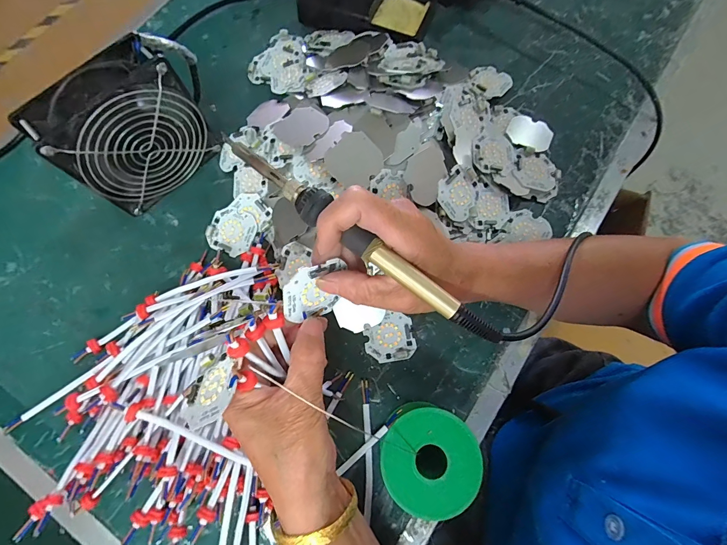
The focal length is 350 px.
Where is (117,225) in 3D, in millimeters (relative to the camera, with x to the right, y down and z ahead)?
(-254, -49, 359)

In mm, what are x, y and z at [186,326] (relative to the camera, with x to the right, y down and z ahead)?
(-160, 49, 313)

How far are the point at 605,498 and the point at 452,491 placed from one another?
0.302ft

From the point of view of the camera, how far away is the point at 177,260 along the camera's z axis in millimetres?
352

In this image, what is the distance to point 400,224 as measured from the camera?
19.9 cm

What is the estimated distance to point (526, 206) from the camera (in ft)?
1.18

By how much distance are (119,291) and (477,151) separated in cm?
38.3

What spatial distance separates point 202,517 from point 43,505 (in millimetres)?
115

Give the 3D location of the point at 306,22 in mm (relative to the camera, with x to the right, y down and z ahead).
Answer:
(-70, -306, 425)

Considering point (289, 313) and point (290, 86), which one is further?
point (290, 86)

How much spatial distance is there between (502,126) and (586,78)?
126 mm

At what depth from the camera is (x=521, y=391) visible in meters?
0.43

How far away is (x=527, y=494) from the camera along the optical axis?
0.27 meters

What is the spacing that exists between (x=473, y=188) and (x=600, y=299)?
14.8 centimetres

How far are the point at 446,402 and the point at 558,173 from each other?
0.850 ft

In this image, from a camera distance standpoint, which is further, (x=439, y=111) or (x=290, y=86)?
(x=290, y=86)

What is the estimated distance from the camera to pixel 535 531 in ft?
0.80

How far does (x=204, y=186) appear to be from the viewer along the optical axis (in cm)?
36.9

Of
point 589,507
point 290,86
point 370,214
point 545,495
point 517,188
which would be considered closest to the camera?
point 370,214

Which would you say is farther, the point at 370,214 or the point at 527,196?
the point at 527,196

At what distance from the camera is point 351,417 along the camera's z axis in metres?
0.31

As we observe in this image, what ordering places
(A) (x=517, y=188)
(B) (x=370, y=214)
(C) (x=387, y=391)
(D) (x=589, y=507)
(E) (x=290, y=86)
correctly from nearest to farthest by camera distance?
1. (B) (x=370, y=214)
2. (D) (x=589, y=507)
3. (C) (x=387, y=391)
4. (A) (x=517, y=188)
5. (E) (x=290, y=86)

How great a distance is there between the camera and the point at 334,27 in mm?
419
